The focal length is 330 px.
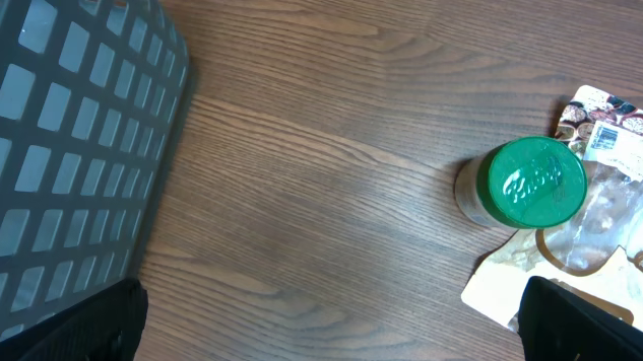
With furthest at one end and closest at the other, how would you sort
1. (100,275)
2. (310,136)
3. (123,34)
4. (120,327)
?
(310,136) > (100,275) > (123,34) > (120,327)

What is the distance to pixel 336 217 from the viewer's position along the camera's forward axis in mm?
322

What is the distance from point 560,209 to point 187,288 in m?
0.33

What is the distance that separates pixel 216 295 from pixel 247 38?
271 mm

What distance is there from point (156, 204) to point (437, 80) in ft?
1.03

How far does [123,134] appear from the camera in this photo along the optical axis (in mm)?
242

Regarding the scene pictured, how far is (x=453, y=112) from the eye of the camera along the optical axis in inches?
12.71

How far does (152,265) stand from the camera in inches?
13.29

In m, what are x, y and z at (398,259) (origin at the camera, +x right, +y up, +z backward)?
(0.073, -0.074, -0.311)

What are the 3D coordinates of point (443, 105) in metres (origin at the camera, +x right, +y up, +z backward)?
(0.120, 0.074, -0.324)

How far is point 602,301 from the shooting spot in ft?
0.86

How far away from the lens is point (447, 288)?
0.30 meters

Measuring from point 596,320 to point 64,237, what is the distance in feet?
0.87

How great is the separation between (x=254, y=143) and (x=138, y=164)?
0.11 metres

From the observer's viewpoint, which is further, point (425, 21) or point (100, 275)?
point (425, 21)

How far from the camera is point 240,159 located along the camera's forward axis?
0.34 m

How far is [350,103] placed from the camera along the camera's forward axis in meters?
0.34

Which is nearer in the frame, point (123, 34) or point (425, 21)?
point (123, 34)

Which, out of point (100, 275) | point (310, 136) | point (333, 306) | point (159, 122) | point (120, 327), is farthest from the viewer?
point (310, 136)

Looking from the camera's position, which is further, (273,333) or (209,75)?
(209,75)

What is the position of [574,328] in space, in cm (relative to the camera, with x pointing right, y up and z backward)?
(5.7, -3.4, -7.4)

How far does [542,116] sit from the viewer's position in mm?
313

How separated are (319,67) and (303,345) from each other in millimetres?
277
